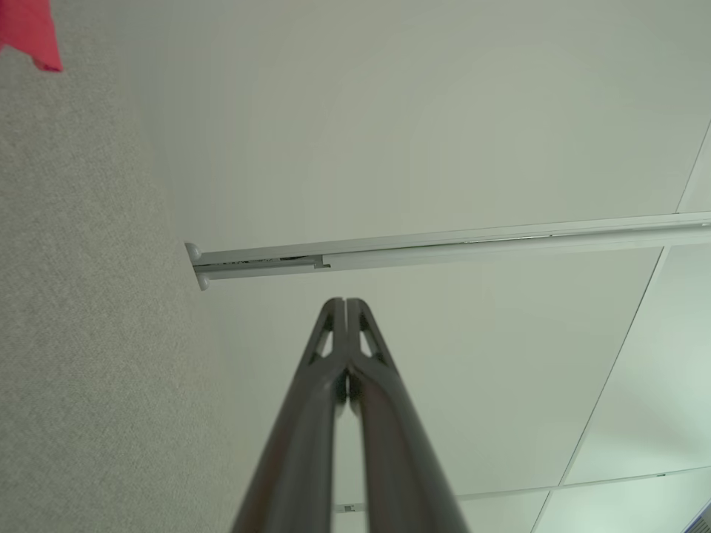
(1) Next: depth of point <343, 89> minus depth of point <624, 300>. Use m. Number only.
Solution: -0.256
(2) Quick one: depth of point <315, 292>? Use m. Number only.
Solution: 0.811
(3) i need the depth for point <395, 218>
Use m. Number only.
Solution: 0.741
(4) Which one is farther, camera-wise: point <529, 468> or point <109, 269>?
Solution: point <529, 468>
